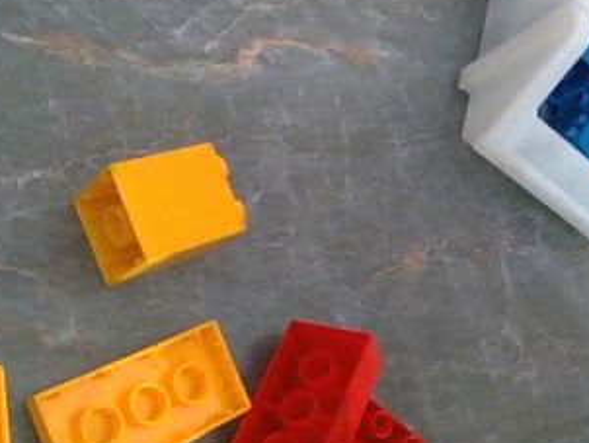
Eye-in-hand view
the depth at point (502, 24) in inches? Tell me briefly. I'd say 15.9 inches.
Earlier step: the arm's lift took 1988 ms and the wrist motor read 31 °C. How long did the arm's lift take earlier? 1988 ms
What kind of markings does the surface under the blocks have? Pale and rusty marble-like veins
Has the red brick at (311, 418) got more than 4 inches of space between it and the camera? yes
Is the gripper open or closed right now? I can't tell, because the gripper's fingers aren't clearly visible in this photo.
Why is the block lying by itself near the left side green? It isn't green; that block is yellow.
